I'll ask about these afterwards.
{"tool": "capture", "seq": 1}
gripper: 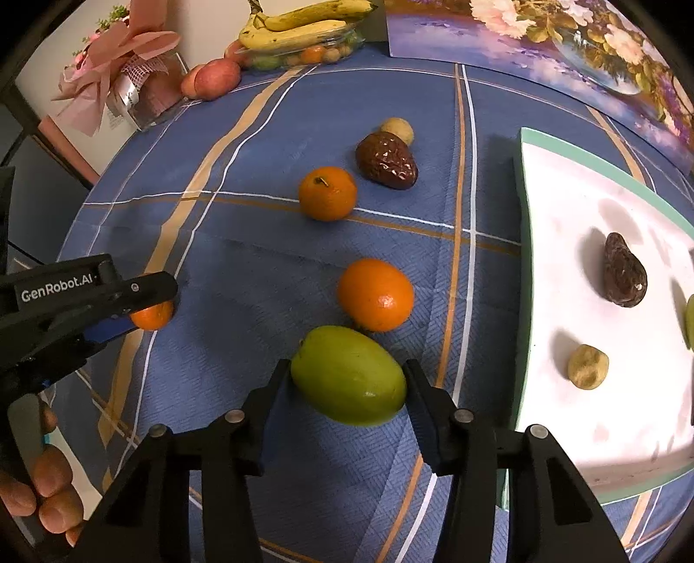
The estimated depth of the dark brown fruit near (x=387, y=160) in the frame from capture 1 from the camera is 5.7 inches.
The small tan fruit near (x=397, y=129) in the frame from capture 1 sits 6.3 inches from the camera.
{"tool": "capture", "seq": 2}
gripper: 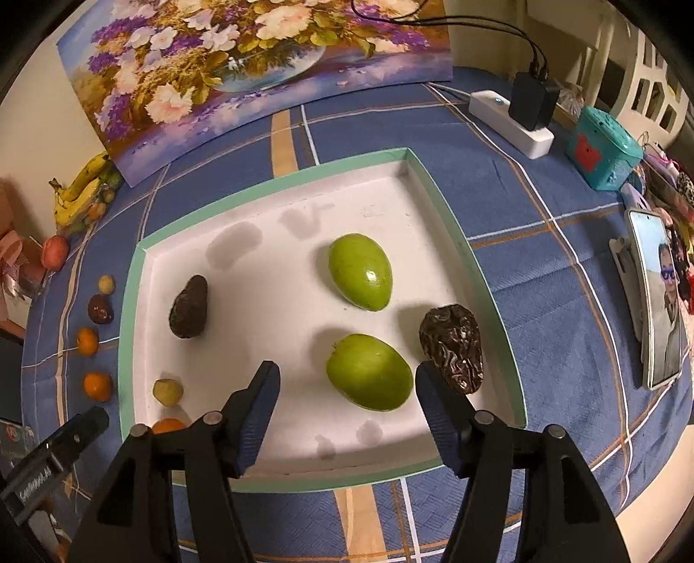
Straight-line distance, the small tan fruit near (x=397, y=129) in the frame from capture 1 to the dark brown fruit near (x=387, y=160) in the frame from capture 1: 1.6 inches.
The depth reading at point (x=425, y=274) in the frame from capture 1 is 5.5 inches.
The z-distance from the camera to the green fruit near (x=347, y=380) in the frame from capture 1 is 3.8 inches.
